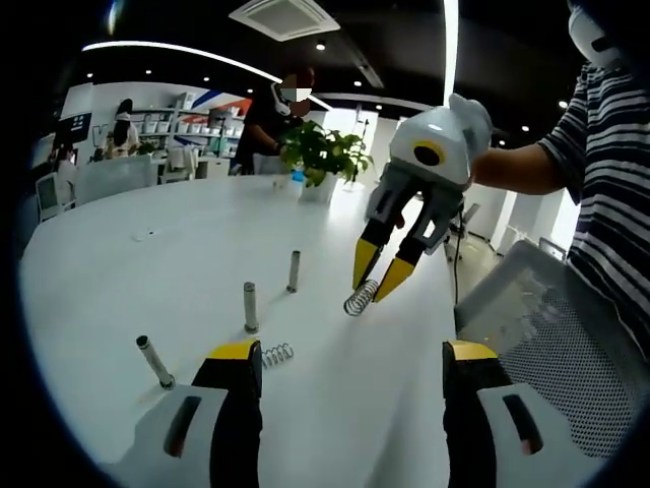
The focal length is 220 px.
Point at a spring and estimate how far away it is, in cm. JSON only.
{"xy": [362, 297], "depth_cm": 18.7}
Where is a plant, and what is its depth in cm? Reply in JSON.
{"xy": [321, 151], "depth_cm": 73.2}
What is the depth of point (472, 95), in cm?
231.3
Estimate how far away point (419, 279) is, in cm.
41.1
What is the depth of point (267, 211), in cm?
59.3
